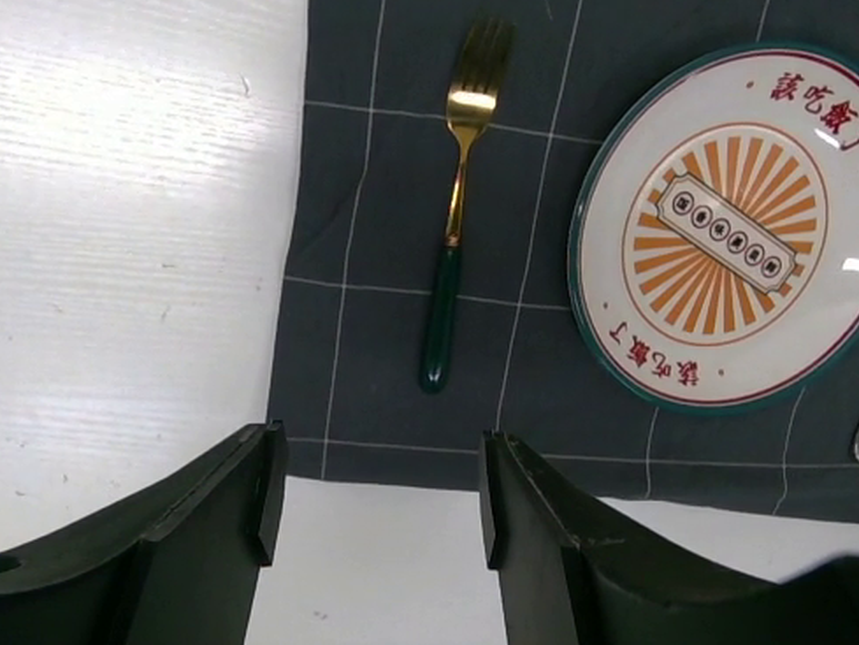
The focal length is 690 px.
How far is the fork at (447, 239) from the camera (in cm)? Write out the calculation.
Actual span ≈ 18.4 cm
Edges: (420, 381), (489, 21)
Apparent span = √((489 - 420)² + (381 - 21)²) = 367 px
Depth = focal length · actual span / apparent span = 690 · 18.4 / 367 = 34.6 cm
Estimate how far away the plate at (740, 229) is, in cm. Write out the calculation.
Actual span ≈ 19.4 cm
Edges: (694, 407), (784, 47)
Apparent span = √((784 - 694)² + (407 - 47)²) = 371 px
Depth = focal length · actual span / apparent span = 690 · 19.4 / 371 = 36.1 cm
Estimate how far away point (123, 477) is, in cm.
38.3
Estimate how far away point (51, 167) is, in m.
0.326
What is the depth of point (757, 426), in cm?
43.0
